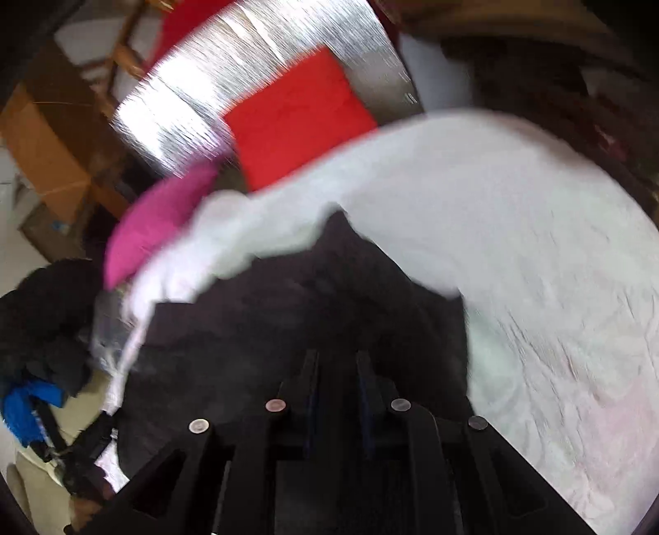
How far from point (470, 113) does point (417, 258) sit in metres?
0.383

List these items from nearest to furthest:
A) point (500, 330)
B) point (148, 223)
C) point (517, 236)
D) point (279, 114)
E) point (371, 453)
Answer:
point (371, 453)
point (500, 330)
point (517, 236)
point (148, 223)
point (279, 114)

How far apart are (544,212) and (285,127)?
626mm

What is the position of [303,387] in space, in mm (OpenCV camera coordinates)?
(-11, 36, 89)

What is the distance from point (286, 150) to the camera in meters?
0.575

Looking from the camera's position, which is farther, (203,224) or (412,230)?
(203,224)

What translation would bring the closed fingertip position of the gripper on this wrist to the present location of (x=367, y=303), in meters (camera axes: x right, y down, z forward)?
(0.023, -0.026, 0.052)

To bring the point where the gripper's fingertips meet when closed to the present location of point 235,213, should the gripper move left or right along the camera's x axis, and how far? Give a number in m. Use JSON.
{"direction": "left", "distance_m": 0.224}

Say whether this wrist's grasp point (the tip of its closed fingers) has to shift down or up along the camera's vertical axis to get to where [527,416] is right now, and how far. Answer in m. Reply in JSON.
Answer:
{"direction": "down", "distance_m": 0.048}

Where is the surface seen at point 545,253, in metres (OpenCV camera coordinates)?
(0.187, -0.032, 0.164)

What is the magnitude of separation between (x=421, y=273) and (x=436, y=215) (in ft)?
0.258

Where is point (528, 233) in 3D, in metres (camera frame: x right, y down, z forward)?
(0.183, -0.052, 0.183)

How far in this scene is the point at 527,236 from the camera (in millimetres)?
183

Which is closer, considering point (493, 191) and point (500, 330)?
point (500, 330)

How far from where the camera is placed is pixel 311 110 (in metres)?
0.541

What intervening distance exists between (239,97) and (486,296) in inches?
34.66

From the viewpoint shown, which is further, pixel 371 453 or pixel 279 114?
pixel 279 114

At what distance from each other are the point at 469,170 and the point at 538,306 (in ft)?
0.663

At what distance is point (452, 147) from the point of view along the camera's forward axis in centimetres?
31.2

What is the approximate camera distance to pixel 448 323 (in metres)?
0.154

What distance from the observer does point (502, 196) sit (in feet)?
0.720

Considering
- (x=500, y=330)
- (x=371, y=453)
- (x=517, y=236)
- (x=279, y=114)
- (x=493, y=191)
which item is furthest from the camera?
(x=279, y=114)

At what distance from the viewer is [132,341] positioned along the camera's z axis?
543mm

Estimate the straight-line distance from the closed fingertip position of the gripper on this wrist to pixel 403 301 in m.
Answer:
0.069

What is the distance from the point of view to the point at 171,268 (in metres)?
0.520

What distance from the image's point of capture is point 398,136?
0.417m

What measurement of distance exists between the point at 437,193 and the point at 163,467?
0.328 metres
